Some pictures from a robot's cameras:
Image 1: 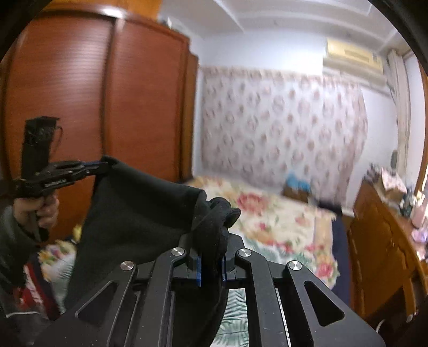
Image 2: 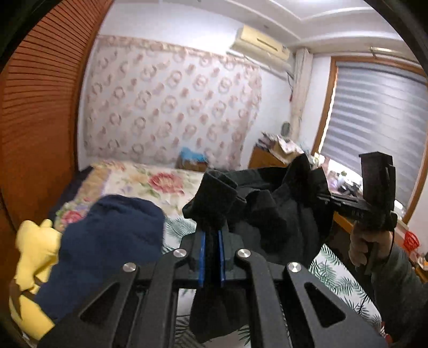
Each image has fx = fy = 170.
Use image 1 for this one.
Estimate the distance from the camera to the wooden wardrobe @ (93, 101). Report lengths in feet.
2.4 feet.
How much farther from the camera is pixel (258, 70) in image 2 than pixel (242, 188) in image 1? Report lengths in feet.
0.9 feet.
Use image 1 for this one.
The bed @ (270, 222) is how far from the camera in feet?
3.5 feet.
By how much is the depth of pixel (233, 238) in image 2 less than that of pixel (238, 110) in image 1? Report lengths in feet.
6.3 feet.
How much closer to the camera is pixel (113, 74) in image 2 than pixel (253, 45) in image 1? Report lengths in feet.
0.9 feet.
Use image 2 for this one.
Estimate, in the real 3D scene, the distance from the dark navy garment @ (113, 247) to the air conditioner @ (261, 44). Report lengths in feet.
7.6 feet.
